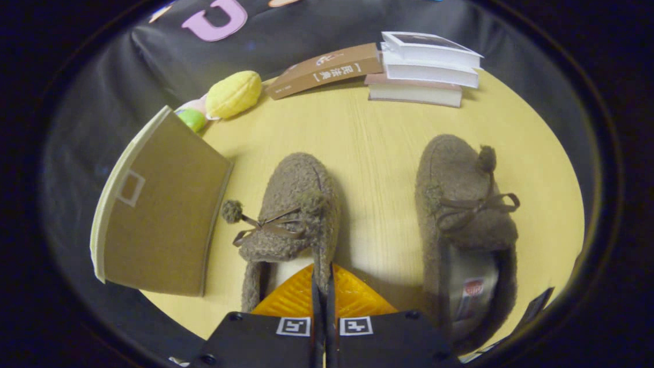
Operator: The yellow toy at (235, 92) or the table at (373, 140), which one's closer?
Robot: the table
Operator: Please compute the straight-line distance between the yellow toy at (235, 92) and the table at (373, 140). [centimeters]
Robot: 35.5 cm
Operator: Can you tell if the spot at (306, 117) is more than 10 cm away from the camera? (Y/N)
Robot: Y
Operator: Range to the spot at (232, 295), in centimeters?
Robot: 18.7 cm
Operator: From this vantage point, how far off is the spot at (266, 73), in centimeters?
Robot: 66.0 cm
